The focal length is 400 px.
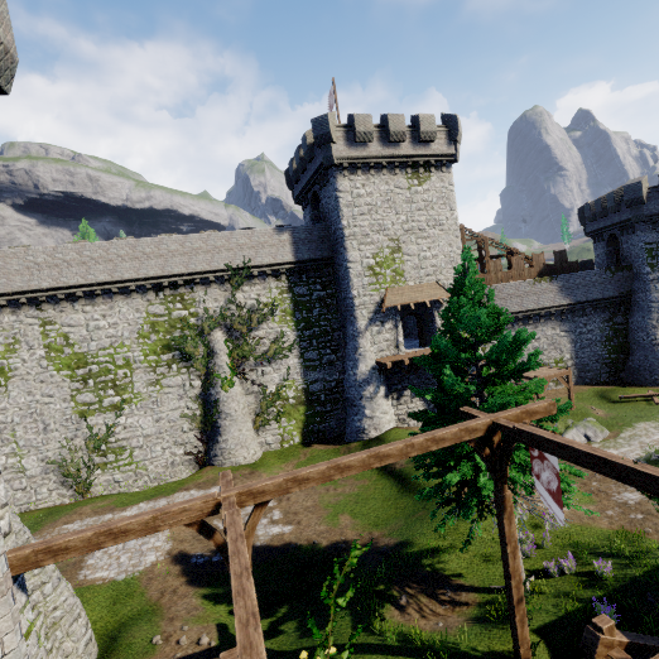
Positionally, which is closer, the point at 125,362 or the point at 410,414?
the point at 410,414

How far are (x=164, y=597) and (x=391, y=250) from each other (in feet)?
77.8

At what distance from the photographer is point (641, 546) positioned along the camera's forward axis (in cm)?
1319

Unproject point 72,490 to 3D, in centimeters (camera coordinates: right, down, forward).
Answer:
(-1635, 1027, 2686)

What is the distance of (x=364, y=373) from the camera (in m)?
28.8

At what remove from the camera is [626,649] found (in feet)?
29.0

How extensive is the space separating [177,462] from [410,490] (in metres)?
16.4

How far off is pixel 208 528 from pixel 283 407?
2305cm

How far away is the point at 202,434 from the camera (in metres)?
28.8

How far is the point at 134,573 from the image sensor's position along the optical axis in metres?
17.7

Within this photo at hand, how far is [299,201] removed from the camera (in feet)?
120

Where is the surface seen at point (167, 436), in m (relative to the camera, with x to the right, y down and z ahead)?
(-11.02, 7.27, 28.35)

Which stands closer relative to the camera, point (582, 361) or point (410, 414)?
point (410, 414)

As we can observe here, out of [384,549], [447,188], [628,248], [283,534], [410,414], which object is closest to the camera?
[410,414]

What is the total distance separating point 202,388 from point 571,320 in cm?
3124

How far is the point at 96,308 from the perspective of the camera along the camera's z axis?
27.0m

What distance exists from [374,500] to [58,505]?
1980 centimetres

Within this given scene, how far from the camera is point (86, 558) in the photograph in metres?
19.3

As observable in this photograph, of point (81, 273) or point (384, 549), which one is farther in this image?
point (81, 273)

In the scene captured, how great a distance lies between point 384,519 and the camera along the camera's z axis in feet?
64.9

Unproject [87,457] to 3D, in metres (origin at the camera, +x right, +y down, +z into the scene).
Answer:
(-15.53, 8.24, 27.06)

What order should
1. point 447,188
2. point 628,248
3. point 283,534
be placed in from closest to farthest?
point 283,534 → point 447,188 → point 628,248

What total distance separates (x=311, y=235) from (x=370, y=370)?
432 inches
